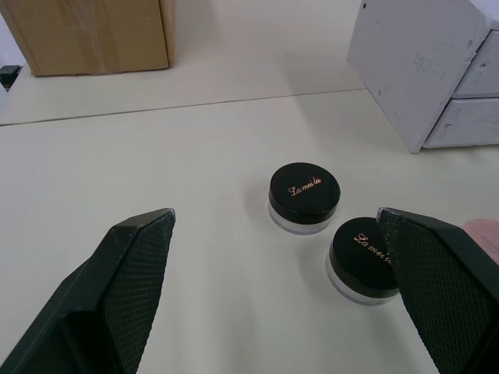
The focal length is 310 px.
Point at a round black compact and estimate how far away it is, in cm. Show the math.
Pixel: (361, 280)
Edges: (344, 224), (372, 305)
Size in pixels = sqrt((372 - 344)^2 + (305 - 224)^2) = 86 px
Physical size: about 5.2 cm
Depth = focal length * physical size / size in pixels = 310 * 5.2 / 86 = 18.7 cm
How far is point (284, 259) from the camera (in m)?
0.213
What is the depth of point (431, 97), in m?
0.248
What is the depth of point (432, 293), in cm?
7.2
